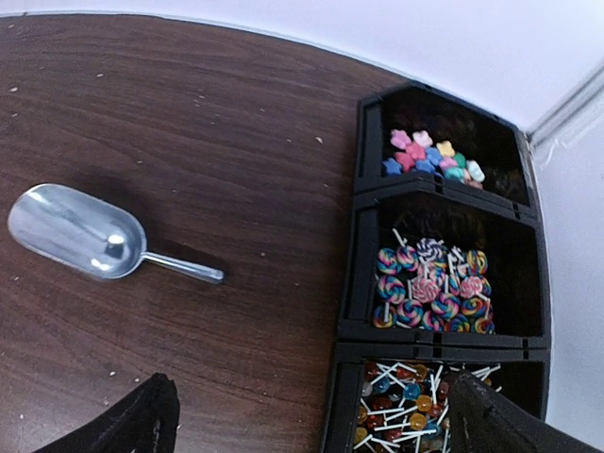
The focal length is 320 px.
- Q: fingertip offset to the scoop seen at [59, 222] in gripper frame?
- Left by 18.7 cm, then up by 1.2 cm, then forward by 11.2 cm.
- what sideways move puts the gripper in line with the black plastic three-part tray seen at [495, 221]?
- Right by 16.4 cm.
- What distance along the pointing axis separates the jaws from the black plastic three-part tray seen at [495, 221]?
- 16.7 cm.
